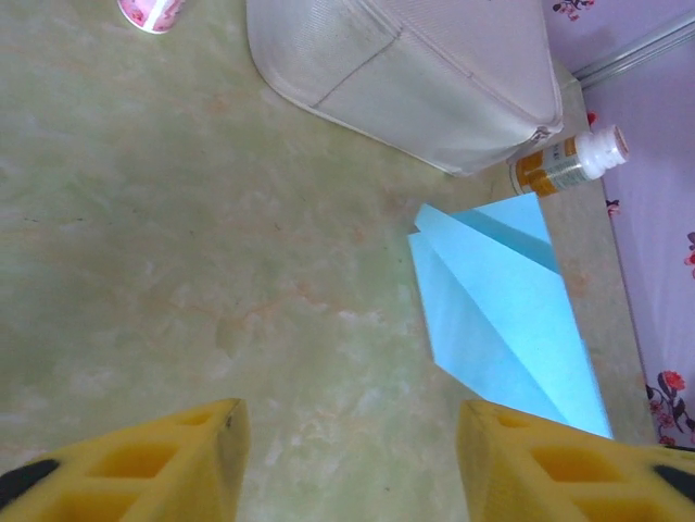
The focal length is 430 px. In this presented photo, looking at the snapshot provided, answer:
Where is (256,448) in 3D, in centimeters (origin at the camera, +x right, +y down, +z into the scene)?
(-4.6, 9.6, 21.7)

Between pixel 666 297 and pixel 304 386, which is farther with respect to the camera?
pixel 666 297

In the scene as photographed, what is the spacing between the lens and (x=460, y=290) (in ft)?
0.982

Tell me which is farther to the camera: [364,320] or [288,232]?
[364,320]

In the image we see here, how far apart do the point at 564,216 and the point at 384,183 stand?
1.138 ft

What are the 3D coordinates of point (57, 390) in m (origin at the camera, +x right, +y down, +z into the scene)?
(-0.116, 0.052, 0.168)

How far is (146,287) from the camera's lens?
0.200 meters

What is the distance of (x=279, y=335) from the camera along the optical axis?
241 mm

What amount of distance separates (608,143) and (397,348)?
0.993ft

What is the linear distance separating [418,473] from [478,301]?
123 mm

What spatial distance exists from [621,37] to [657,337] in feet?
1.619

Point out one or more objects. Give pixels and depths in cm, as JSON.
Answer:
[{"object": "plane", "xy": [505, 315], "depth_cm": 27.4}]

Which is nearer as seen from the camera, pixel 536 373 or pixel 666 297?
pixel 536 373

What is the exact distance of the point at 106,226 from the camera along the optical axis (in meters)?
0.194

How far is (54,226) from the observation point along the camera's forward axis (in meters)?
0.181

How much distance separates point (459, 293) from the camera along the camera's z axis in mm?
300

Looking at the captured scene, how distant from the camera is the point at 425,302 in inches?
12.86

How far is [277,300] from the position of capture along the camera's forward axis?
0.245 meters
